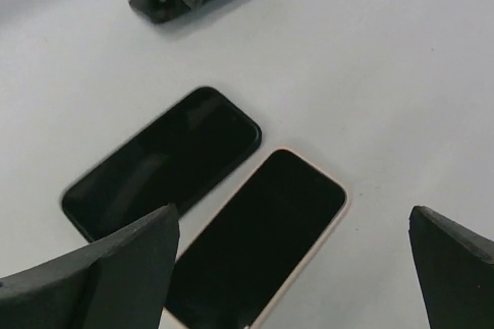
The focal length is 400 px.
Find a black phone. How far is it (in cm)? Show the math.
Position in the image: (182, 155)
Edge pixels: (82, 234), (240, 111)
Size in pixels = sqrt((240 - 82)^2 + (234 - 111)^2) = 200 px
Actual size: about 15.2 cm
Distance from the camera = focal length * actual size / size in pixels = 400 * 15.2 / 200 = 30.4 cm
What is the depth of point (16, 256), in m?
0.285
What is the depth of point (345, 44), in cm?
38.5
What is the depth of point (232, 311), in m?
0.266
